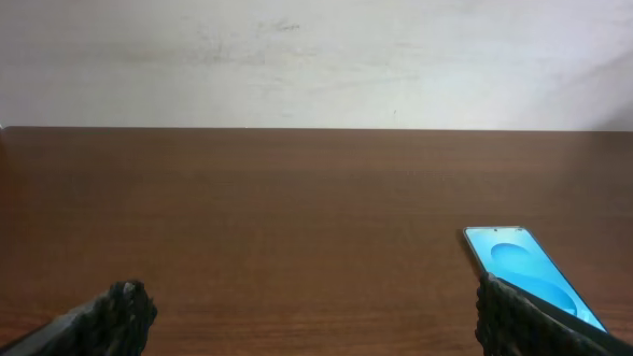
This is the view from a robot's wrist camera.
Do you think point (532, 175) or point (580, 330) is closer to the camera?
point (580, 330)
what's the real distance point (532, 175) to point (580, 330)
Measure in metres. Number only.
0.50
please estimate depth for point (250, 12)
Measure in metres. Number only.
0.52
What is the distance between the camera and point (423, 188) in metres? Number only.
0.46
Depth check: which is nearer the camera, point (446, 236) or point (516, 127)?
point (446, 236)
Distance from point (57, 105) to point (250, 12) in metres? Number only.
0.38
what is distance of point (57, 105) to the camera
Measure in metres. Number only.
0.60
